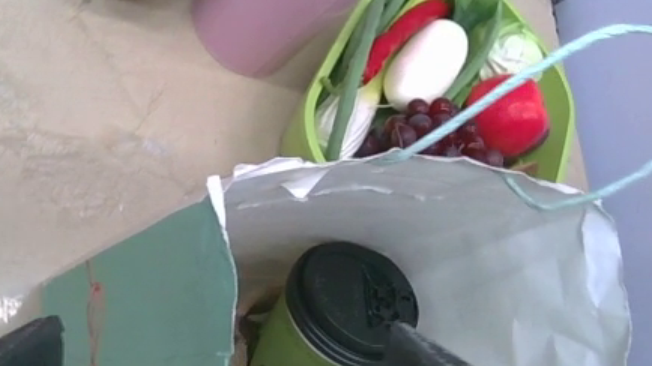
Query: Which direction and how far sideways to align the fingertips with the lid? Reply in plain English.
Result: To line the gripper up with the lid, it needs to move 6.8 cm right.
Query: Give the horizontal offset in the image from the fingertips to the paper bag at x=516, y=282. Reply in plain English.
Result: Centering the tool tip on the paper bag calls for a sideways translation of 15.3 cm right.
Query: How far is the lid from me, looking through this camera? Reply in plain English.
Result: The depth of the lid is 36.0 cm.
Query: Would the paper bag remain out ahead of the end effector after it moves 8 cm forward? (Y/N)
Result: Y.
